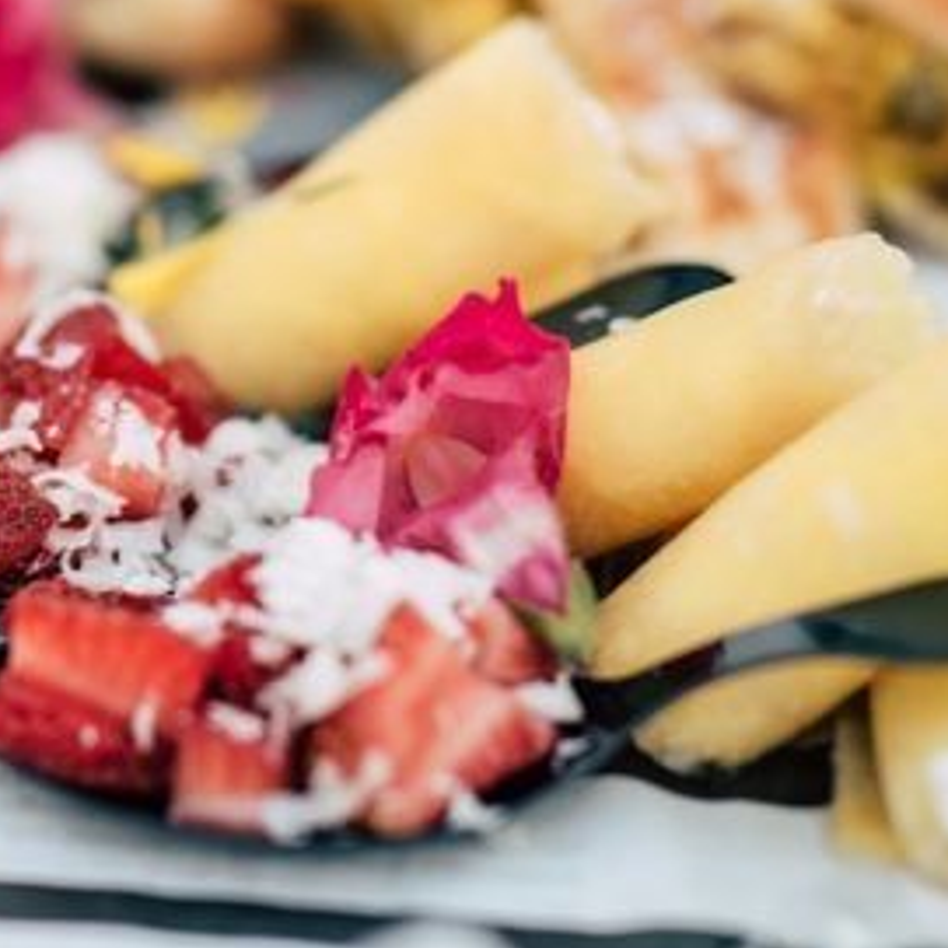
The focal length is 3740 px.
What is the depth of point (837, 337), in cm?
34.3
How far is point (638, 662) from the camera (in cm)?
33.5
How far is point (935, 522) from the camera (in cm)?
32.6
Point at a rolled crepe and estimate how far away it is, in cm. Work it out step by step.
Pixel: (411, 225)
Opposite edges: (173, 351), (606, 113)
Size in pixels = sqrt((606 - 173)**2 + (351 - 113)**2) = 494 px
Physical size ~ 4.9 cm
Depth = focal length * physical size / size in pixels = 3740 * 4.9 / 494 = 37.1 cm
